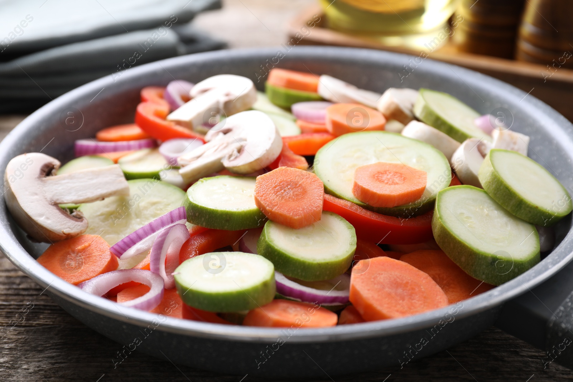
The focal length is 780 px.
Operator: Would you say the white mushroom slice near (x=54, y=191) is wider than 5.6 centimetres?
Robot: No
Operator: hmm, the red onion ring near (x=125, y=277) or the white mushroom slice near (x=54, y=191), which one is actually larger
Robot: The white mushroom slice
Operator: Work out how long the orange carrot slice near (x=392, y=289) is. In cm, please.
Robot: 3.6 centimetres
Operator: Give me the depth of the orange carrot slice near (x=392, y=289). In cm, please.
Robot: 29.1 centimetres
